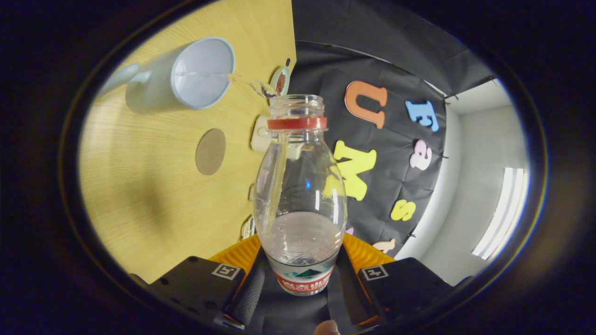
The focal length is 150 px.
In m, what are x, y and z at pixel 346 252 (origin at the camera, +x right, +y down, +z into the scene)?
(0.036, 0.071, 0.092)

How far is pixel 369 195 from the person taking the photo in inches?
36.54

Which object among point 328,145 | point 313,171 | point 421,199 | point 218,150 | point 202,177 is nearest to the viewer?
point 313,171

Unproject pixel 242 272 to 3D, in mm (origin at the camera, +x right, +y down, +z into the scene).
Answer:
(-34, 71, 66)

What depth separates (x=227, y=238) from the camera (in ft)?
1.49

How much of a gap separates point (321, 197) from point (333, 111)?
32.95 inches

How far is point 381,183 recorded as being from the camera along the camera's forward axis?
0.93 meters

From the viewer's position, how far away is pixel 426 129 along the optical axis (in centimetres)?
89.9

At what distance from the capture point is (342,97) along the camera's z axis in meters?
0.79

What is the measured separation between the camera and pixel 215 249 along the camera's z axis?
0.36m

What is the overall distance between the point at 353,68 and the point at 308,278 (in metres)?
1.13

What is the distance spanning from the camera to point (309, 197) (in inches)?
3.12

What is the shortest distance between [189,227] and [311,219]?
0.31 meters

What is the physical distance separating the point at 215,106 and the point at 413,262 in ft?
1.23

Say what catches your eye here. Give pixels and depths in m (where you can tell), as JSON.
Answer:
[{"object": "clear plastic bottle", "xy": [299, 186]}, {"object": "round brown coaster", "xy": [210, 151], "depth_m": 0.291}, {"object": "wooden table", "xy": [138, 200]}, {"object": "pale blue cup", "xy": [185, 78]}]

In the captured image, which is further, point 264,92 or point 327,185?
point 264,92

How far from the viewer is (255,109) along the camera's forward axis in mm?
460

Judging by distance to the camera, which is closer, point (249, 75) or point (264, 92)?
point (249, 75)
